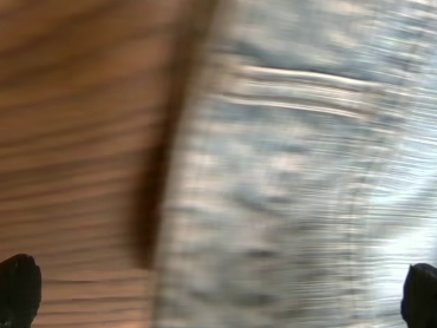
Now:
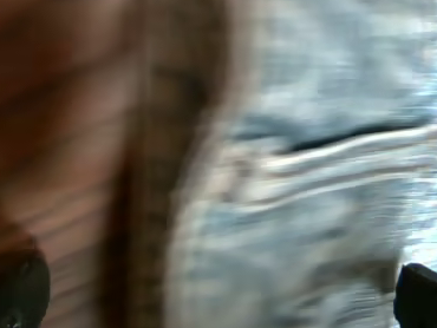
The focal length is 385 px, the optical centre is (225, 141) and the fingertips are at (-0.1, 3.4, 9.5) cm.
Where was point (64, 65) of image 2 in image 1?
[144, 24]
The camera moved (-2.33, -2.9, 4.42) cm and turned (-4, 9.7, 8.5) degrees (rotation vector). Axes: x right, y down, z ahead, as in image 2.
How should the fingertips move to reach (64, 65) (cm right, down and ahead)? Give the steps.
Same point in image 1: (144, 24)
Lens distortion: small
Without the rotation = (144, 24) rotated by (4, -9.7, -8.5) degrees = (50, 6)
Disparity in y = 6 − 65 = -59 px
Pixels from centre = 6 − 141 = -135 px
Depth = (focal length × move down − pixels from centre × move ahead) / disparity = (385 × (-2.9) − (-135) × 4.42) / (-59) = (-1116.5 − (-596.7)) / (-59) = -519.8 / (-59) = 8.8 cm
Right of the camera = (x − centre x) × depth / focal length = (64 − 225) × 8.8 / 385 = -3.7 cm
Down from the camera = (y − centre y) × depth / focal length = (65 − 141) × 8.8 / 385 = -1.7 cm
From the fingertips = (right, down, depth) − fingertips = (-3.7, -1.7, 8.8) − (-0.1, 3.4, 9.5) = (-3.6, -5.1, -0.7) cm
Is that point where the fingertips would close? no
